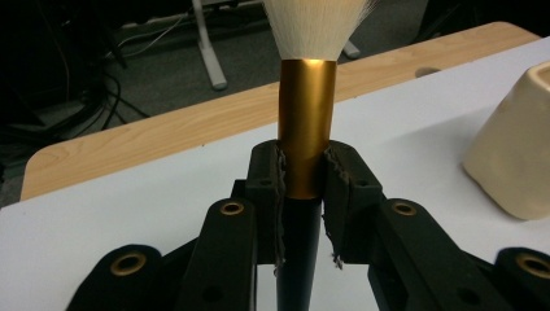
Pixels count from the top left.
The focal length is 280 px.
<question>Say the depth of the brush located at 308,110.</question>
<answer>8.1 cm</answer>
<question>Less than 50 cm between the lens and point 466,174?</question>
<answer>yes</answer>
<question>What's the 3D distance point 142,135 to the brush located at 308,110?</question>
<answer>32.8 cm</answer>
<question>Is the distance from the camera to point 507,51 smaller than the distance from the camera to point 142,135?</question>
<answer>no</answer>
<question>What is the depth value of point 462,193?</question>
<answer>27.0 cm</answer>
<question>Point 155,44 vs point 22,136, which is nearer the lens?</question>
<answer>point 22,136</answer>
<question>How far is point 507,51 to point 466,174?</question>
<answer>27.9 cm</answer>
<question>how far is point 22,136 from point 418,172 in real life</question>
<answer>131.3 cm</answer>
